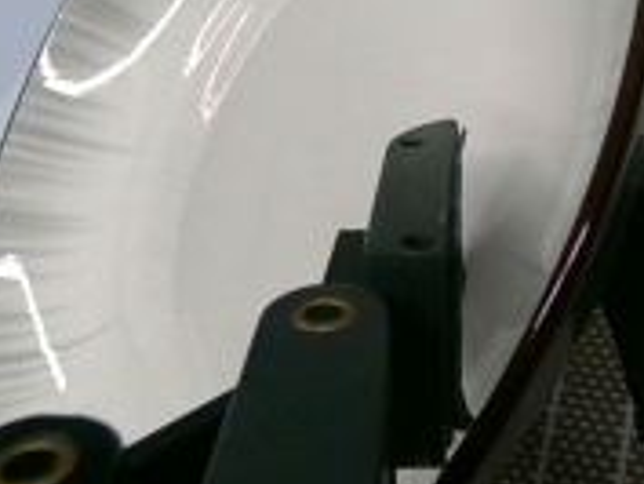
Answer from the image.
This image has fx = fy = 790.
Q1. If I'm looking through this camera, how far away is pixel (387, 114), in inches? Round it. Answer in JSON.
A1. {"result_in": 6}

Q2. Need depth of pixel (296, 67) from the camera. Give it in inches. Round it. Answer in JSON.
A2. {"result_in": 7}

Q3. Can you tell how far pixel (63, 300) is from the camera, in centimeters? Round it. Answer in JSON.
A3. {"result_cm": 19}

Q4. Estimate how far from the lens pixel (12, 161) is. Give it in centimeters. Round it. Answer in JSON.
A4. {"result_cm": 20}

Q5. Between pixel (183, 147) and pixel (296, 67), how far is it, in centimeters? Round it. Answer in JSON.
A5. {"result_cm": 4}

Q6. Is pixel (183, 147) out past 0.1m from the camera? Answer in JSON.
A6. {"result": true}

